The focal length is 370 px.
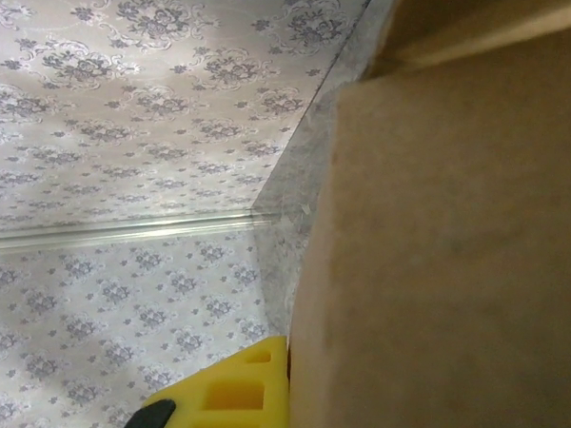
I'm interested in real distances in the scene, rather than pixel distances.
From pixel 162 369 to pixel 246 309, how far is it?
19.7 cm

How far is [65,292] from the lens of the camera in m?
0.708

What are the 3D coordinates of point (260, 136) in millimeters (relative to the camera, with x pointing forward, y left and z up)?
(488, 33, 101)

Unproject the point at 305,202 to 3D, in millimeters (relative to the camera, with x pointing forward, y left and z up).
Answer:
(473, -26, 15)

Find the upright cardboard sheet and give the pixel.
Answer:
(461, 255)

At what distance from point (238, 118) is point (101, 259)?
1.576 feet

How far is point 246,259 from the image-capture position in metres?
0.815

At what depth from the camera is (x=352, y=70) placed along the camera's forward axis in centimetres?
32.5

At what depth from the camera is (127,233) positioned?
2.475ft

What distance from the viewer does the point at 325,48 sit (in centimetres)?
34.2

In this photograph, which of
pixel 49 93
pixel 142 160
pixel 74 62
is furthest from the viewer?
pixel 142 160

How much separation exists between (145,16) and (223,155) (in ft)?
0.858

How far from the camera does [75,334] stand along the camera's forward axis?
0.693 metres

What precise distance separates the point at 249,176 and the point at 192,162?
11.6cm

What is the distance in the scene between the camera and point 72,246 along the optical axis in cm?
73.3

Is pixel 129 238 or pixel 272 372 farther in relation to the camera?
pixel 129 238

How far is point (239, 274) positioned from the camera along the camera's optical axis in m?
0.803
